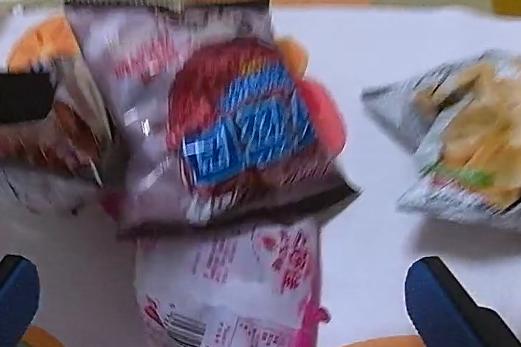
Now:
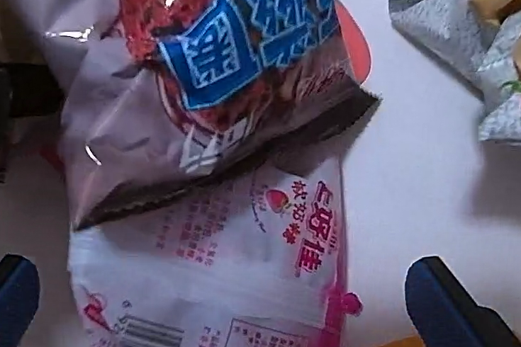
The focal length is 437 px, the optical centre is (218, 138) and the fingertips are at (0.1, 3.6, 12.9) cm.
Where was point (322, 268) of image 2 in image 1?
[299, 289]
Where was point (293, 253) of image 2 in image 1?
[278, 277]
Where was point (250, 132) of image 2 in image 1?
[235, 203]
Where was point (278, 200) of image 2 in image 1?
[269, 242]
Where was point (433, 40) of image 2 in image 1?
[391, 124]
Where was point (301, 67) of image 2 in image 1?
[279, 166]
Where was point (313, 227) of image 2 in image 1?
[293, 261]
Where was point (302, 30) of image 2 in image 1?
[278, 144]
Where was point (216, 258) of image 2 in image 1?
[228, 279]
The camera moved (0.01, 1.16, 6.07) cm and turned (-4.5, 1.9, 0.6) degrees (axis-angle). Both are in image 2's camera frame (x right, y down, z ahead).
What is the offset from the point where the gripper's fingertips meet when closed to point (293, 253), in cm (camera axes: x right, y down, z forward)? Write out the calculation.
Same point in image 1: (278, 277)
Lens distortion: too large to triangulate
Depth by eye ≈ 11.3 cm
Right of the camera = (x − centre x) × depth ÷ focal length = (293 − 218) × 11.3 ÷ 437 = 1.9 cm
Down from the camera = (y − centre y) × depth ÷ focal length = (253 − 138) × 11.3 ÷ 437 = 3.0 cm
Offset = (right, down, depth) − fingertips = (1.9, 3.0, 11.3) − (0.1, 3.6, 12.9) = (1.8, -0.6, -1.6) cm
Between the fingers? yes
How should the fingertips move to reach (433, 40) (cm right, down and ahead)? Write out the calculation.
Same point in image 1: (391, 124)
Lens distortion: too large to triangulate
Depth by eye ≈ 14.2 cm
Right of the camera ≈ 7.8 cm
Down from the camera ≈ -3.6 cm
Offset = (right, down, depth) − fingertips = (7.8, -3.6, 14.2) − (0.1, 3.6, 12.9) = (7.7, -7.2, 1.3) cm
Between the fingers? no
